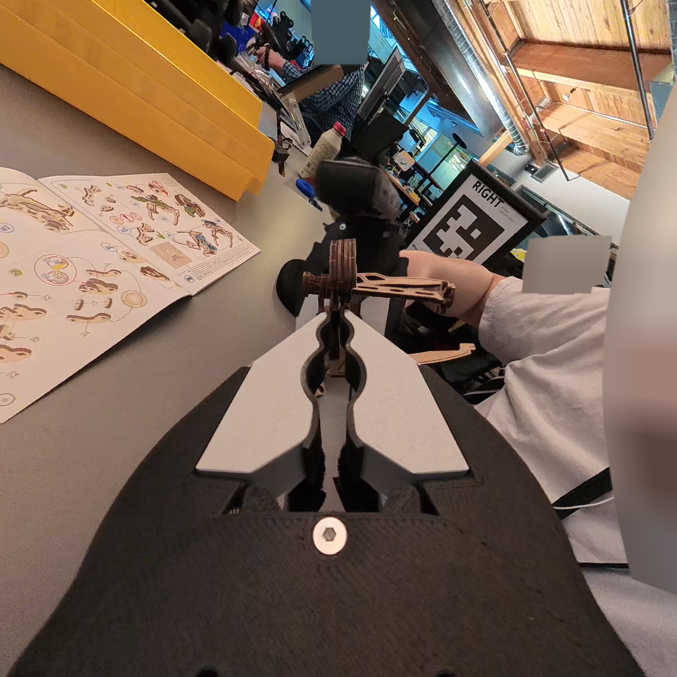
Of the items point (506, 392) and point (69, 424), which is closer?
point (69, 424)

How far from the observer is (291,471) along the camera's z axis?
0.07 metres

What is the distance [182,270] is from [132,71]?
23.2 cm

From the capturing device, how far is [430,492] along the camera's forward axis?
6.0cm

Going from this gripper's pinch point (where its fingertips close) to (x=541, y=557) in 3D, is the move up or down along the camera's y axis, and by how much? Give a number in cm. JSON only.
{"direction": "down", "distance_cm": 5.3}

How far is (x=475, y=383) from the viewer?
4.301 ft

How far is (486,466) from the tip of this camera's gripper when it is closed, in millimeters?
104

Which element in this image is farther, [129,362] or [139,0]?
[139,0]

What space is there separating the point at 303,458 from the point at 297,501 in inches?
6.21

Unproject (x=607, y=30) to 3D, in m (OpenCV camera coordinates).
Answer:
(3.265, -3.731, 3.444)

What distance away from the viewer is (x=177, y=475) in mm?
64

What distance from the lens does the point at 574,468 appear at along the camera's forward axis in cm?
29.2

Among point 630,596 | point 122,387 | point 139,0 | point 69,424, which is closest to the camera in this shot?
point 69,424

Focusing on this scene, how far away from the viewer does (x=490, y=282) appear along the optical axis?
459 mm

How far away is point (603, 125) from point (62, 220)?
6.87m

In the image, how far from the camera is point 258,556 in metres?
0.05

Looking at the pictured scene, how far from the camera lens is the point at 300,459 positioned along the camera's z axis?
0.230 feet

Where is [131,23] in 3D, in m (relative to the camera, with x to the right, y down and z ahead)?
(-0.289, -0.440, 0.397)

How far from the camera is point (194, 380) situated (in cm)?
20.6

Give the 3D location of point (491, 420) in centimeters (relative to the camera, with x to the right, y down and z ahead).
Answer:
(20.6, 11.1, 38.3)

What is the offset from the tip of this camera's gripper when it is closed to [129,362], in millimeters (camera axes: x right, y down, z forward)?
(-135, 30, 33)

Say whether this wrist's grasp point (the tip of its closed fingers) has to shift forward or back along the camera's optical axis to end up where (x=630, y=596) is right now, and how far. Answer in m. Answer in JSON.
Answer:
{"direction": "forward", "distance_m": 0.081}

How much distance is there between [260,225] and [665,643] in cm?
58.6

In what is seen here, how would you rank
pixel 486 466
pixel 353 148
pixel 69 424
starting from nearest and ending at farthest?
1. pixel 486 466
2. pixel 69 424
3. pixel 353 148

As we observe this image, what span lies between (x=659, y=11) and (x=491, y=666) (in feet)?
17.18

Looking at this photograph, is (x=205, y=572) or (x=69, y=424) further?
(x=69, y=424)

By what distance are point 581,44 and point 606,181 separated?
206.7 cm
